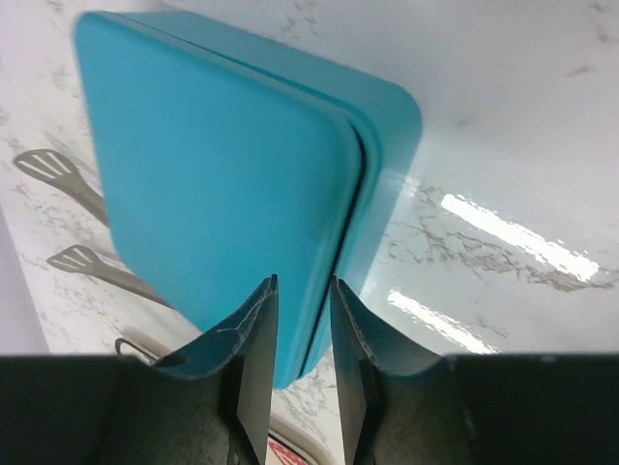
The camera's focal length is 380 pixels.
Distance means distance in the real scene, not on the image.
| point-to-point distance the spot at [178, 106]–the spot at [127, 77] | 4 cm |
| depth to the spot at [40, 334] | 80 cm |
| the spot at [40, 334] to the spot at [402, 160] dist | 91 cm |
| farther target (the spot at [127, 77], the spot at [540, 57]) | the spot at [127, 77] |
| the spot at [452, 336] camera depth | 24 cm |
